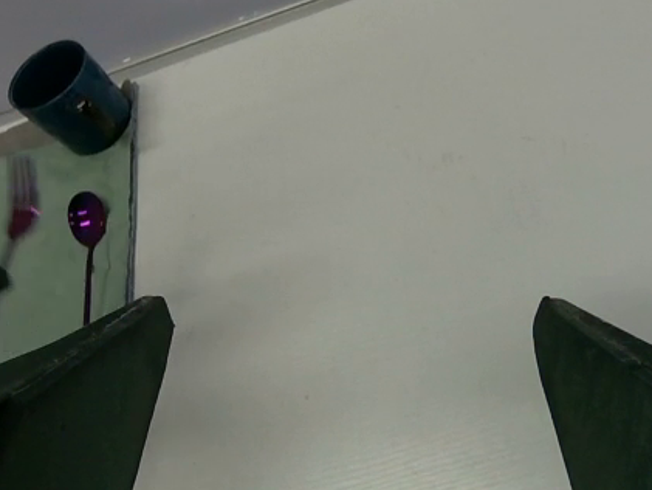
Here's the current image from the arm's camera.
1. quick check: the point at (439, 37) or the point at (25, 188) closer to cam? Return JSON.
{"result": "point at (439, 37)"}
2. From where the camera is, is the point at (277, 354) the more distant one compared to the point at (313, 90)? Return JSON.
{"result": false}
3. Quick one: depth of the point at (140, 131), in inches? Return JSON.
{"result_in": 25.4}
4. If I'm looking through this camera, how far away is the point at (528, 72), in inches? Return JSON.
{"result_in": 20.2}
